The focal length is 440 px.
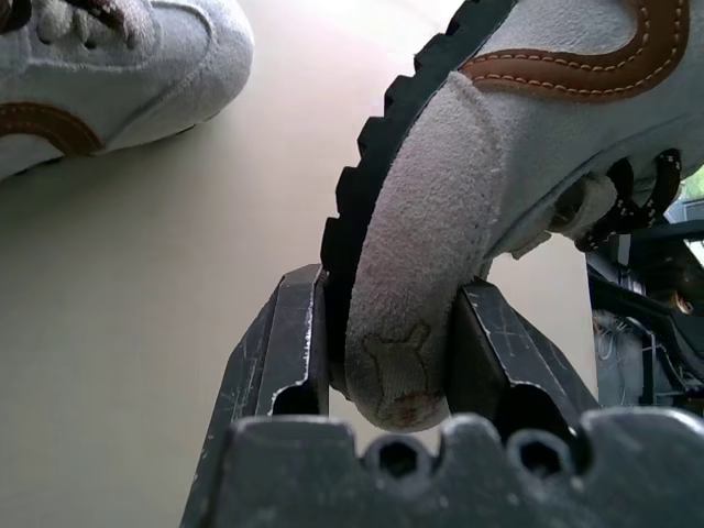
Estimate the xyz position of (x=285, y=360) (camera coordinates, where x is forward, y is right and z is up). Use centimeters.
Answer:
(6.4, -0.9, -1.4)

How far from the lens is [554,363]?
0.216 feet

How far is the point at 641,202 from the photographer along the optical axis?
11.1cm

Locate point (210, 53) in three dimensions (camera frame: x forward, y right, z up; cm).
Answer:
(17.4, -5.5, 8.5)

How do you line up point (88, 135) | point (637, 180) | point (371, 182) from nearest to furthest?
point (371, 182)
point (637, 180)
point (88, 135)

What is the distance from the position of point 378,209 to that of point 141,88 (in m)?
0.124

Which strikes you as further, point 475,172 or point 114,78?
point 114,78

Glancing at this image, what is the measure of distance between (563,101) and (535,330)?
4.8 cm

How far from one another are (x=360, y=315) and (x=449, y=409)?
0.026 m

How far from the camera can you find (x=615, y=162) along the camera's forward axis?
101 mm

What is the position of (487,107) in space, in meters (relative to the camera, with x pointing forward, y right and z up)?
(0.086, 0.028, 0.031)

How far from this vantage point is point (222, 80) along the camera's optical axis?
0.600ft

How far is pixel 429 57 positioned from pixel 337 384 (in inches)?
2.61

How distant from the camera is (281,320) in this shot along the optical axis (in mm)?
72

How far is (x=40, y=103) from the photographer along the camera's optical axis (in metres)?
0.132

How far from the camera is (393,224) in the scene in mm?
78

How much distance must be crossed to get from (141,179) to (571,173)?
14.7 cm

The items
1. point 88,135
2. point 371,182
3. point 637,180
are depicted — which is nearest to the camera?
point 371,182

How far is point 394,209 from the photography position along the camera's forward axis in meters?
0.078

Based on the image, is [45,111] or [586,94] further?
[45,111]

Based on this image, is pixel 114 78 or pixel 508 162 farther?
pixel 114 78

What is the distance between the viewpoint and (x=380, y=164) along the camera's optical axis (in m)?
0.078

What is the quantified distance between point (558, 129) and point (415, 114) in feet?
0.104
